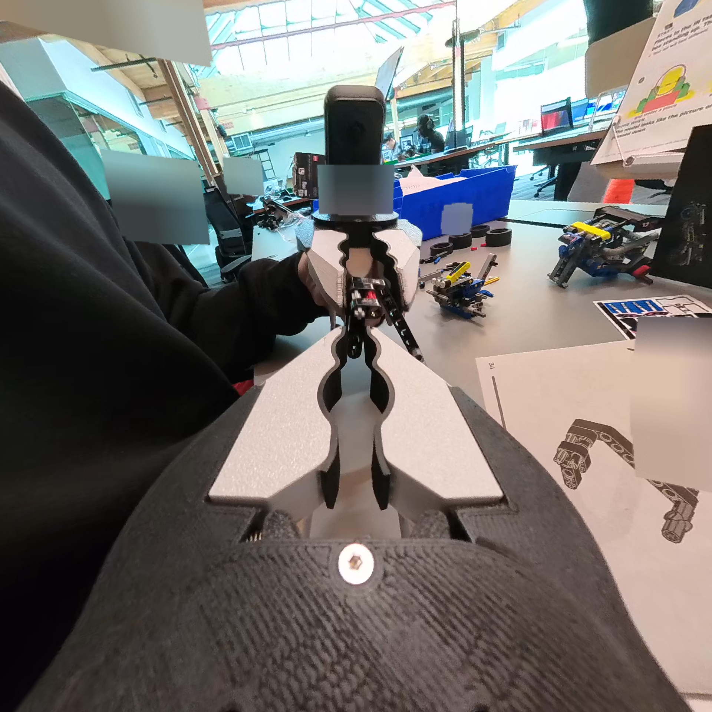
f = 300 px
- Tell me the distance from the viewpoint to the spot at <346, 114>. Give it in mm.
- Close to 214 mm.
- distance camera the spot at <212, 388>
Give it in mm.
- Maybe 270 mm.
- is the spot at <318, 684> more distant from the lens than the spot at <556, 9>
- No
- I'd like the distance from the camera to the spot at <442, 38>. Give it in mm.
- About 4870 mm.
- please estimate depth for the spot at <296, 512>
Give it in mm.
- Its depth is about 70 mm.
